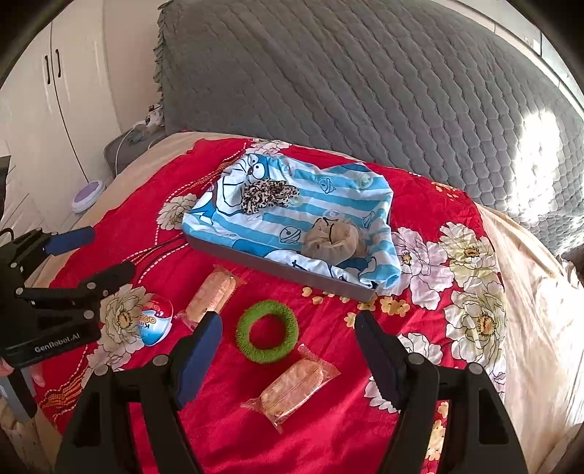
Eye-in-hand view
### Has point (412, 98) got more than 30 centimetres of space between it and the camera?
yes

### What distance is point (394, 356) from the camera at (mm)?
Its depth is about 78 millimetres.

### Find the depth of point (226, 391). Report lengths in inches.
9 inches from the camera.

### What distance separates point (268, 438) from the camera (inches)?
Somewhere near 7 inches.

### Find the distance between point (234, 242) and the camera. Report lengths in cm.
It's roughly 32 centimetres from the lens.

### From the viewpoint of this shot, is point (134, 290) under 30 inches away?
yes

